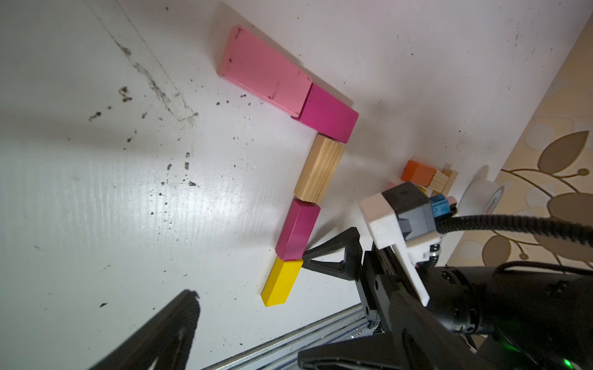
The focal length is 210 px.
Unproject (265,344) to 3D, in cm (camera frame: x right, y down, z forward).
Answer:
(-4.2, 20.9, 28.8)

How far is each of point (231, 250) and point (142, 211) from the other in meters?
0.080

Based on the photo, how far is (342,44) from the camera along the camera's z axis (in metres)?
0.172

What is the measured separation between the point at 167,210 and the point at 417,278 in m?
0.198

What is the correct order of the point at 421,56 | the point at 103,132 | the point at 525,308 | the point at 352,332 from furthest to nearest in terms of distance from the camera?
the point at 352,332
the point at 421,56
the point at 525,308
the point at 103,132

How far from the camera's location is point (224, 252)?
0.624 feet

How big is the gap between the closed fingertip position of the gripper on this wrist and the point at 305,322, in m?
0.271

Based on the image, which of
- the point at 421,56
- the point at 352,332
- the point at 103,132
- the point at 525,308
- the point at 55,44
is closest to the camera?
the point at 55,44

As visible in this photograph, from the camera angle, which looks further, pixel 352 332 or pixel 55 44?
pixel 352 332

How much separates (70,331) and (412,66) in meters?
0.370

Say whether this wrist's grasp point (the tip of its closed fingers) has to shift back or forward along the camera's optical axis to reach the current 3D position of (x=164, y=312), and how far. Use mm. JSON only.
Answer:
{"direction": "back", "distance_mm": 18}

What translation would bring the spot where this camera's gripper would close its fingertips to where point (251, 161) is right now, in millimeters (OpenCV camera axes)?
(-36, -68, 75)

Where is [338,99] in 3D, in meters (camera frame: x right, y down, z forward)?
(0.039, -0.073, 0.191)

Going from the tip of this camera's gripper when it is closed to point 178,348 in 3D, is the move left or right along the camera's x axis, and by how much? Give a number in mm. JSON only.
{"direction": "left", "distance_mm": 46}

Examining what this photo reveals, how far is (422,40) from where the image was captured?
0.712 ft

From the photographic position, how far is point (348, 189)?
25.0 centimetres

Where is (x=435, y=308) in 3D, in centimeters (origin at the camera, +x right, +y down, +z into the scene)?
(11.2, 9.3, 16.5)

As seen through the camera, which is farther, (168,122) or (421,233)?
(421,233)

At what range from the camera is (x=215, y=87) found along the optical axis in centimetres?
13.6

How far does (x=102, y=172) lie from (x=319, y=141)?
0.154 meters

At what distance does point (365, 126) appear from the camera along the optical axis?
223 mm

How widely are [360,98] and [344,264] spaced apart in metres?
0.176

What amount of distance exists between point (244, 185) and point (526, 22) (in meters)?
0.483

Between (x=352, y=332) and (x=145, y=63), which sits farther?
(x=352, y=332)

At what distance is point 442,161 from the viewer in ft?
1.153

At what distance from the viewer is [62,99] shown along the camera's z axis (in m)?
0.103

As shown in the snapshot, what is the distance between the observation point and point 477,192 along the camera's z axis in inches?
17.93
